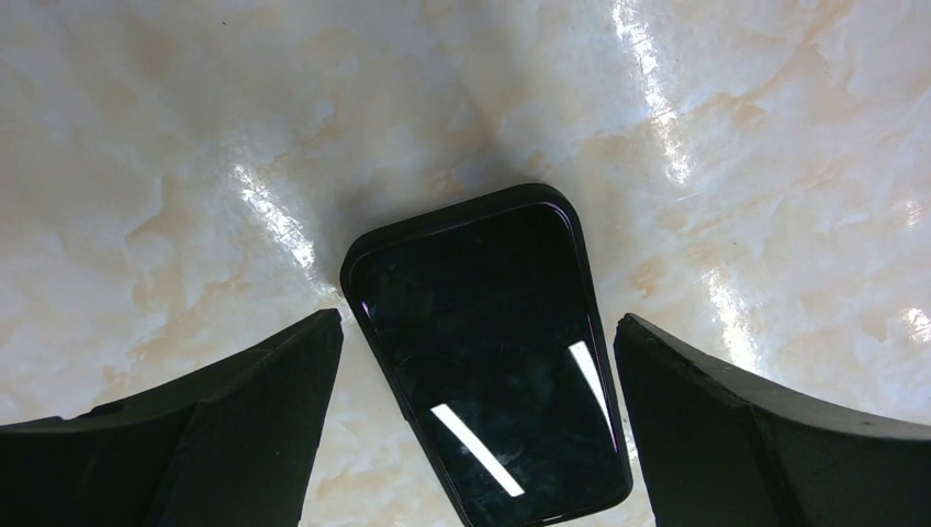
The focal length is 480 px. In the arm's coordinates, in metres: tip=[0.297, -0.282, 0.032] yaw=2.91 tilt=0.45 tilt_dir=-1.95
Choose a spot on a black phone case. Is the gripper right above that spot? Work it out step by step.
Black phone case: at (525, 194)
Going straight down, the gripper lands at: (471, 314)
Gap right in the image ≈ 0.015 m
Gap up in the image ≈ 0.040 m
Image right, in the arm's axes = (cos(yaw), sin(yaw)) = (cos(2.91), sin(2.91)) = (-0.973, 0.230)
Image up, in the arm's axes = (-sin(yaw), cos(yaw)) = (-0.230, -0.973)
Move = gap right × image right + gap up × image up = 0.015 × (-0.973, 0.230) + 0.040 × (-0.230, -0.973) = (-0.024, -0.035) m
Goal = tip + move = (0.297, -0.282) + (-0.024, -0.035) = (0.273, -0.317) m
Distance to move = √((-0.024)² + (-0.035)²) = 0.042 m
Lined up (within 0.02 m)? 0.042 ≥ 0.02, so no
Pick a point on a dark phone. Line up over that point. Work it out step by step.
Dark phone: at (470, 291)
Going straight down, the gripper lands at: (471, 314)
Gap right in the image ≈ -0.001 m
Gap up in the image ≈ 0.008 m
Image right, in the arm's axes = (cos(yaw), sin(yaw)) = (cos(2.91), sin(2.91)) = (-0.973, 0.230)
Image up, in the arm's axes = (-sin(yaw), cos(yaw)) = (-0.230, -0.973)
Move = gap right × image right + gap up × image up = -0.001 × (-0.973, 0.230) + 0.008 × (-0.230, -0.973) = (-0.001, -0.008) m
Goal = tip + move = (0.297, -0.282) + (-0.001, -0.008) = (0.296, -0.290) m
Distance to move = √((-0.001)² + (-0.008)²) = 0.008 m
Lined up to begin with (within 0.02 m)? 0.008 < 0.02, so yes
